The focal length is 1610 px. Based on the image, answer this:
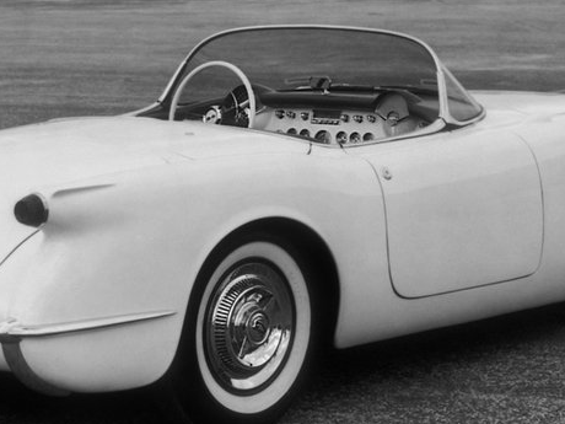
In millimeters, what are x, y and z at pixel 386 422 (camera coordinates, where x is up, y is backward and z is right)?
(-640, -4972, 316)

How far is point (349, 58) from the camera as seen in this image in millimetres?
5873

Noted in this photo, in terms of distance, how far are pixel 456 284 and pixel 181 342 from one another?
1.20 m

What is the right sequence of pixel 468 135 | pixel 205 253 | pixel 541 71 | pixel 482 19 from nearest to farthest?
pixel 205 253
pixel 468 135
pixel 541 71
pixel 482 19

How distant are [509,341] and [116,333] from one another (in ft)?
7.02

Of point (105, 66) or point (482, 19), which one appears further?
point (482, 19)

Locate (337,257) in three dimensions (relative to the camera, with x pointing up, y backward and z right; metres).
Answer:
(-0.14, -4.93, 0.17)

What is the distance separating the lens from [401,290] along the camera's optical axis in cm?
518

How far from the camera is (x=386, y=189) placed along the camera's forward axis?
16.9 feet

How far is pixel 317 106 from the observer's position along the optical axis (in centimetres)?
584

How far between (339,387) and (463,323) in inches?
35.3

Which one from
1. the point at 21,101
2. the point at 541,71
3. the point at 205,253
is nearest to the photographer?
the point at 205,253

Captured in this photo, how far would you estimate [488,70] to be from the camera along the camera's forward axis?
18374 millimetres

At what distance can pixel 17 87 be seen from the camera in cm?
1662

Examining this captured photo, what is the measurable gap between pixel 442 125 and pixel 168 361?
1.58 meters

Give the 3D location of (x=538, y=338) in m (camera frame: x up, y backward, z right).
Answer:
(-0.47, -6.10, 0.96)

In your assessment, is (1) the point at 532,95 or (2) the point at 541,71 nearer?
(1) the point at 532,95

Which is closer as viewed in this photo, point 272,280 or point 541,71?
point 272,280

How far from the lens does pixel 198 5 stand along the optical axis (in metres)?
35.2

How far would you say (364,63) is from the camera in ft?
19.4

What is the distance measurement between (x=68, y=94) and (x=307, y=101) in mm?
10258

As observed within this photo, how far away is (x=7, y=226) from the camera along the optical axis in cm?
450

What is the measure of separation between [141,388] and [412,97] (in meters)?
1.63
